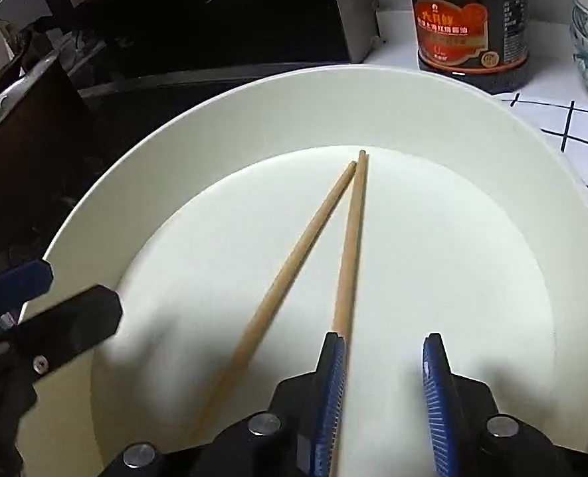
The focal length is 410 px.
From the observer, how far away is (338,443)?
0.516 feet

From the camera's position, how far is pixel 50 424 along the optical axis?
17.4 cm

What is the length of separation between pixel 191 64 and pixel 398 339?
1.552ft

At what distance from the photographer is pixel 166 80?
55.1 cm

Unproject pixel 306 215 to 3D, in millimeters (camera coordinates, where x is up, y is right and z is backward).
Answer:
(13, 7, -242)

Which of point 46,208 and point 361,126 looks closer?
point 361,126

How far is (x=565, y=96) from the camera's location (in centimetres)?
27.4

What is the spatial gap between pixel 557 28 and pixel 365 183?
263mm

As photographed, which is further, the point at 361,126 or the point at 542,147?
the point at 361,126

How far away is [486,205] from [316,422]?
0.544 ft

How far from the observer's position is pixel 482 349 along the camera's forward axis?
160 mm

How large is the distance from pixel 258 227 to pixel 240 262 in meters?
0.03

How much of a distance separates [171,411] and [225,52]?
0.41 metres

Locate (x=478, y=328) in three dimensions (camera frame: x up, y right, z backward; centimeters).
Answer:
(-4.1, 8.1, -16.6)

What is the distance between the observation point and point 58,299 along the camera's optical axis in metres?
0.22

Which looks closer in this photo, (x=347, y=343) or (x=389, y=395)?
(x=389, y=395)

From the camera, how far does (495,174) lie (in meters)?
0.19

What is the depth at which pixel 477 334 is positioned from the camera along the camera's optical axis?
6.50 inches

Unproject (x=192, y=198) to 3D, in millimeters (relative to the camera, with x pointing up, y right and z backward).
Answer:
(29, -75, -291)

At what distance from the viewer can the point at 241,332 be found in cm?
20.9

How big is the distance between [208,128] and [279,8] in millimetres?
191

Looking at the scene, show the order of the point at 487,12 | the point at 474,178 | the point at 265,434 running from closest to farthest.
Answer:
the point at 265,434 < the point at 474,178 < the point at 487,12

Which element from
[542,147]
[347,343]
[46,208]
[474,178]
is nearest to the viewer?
[542,147]
